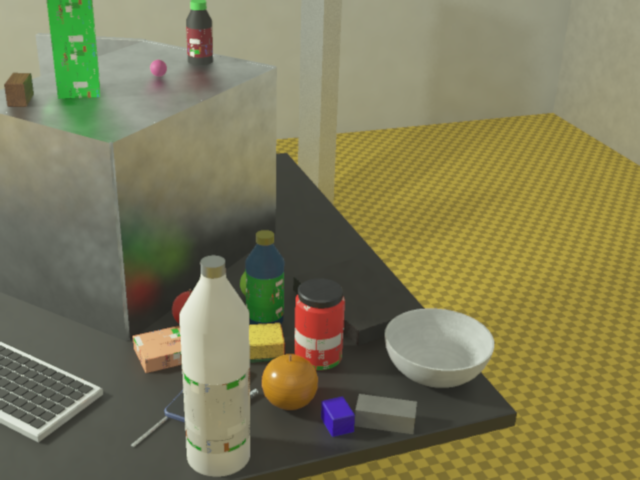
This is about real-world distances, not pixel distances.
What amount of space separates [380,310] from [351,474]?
1006 mm

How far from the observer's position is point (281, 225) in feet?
6.076

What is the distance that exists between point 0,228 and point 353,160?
2.920 meters

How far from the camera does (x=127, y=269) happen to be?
140.6 centimetres

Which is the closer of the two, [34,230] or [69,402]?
[69,402]

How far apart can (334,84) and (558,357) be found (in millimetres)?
1308

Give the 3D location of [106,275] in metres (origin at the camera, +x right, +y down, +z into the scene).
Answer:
(-0.347, 0.058, 1.417)

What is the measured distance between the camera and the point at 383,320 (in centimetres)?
148.5

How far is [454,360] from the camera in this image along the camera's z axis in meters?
1.431

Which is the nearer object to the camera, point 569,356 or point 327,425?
point 327,425

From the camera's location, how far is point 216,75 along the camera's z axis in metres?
1.597

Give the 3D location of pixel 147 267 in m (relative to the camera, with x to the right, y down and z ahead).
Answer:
(-0.287, 0.046, 1.453)

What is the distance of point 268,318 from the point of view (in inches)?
58.81

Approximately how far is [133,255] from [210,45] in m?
0.466

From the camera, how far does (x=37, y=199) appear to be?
1427mm

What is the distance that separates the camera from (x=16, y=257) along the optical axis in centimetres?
151.8

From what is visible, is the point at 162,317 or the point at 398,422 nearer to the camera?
the point at 398,422

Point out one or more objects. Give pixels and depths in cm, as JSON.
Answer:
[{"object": "bowl", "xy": [438, 346], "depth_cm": 145.3}]
